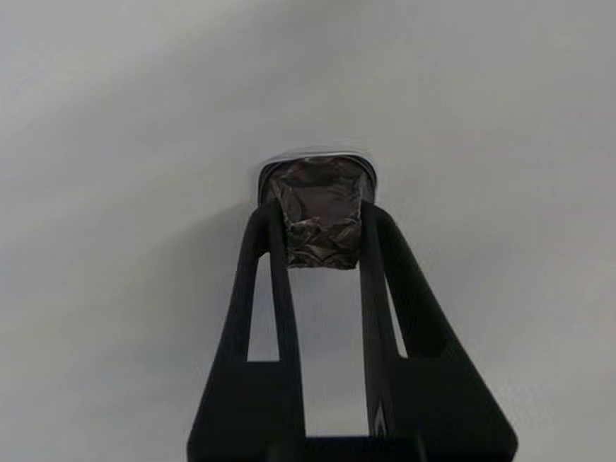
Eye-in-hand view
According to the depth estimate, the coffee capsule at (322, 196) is 10.9 cm from the camera.
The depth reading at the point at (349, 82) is 12.0 cm.
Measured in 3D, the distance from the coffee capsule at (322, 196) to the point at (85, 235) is 8.0 cm.
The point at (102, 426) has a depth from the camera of 17.3 cm.
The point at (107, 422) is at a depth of 17.2 cm.
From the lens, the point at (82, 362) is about 16.1 cm away.
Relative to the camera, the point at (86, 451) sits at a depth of 17.9 cm.
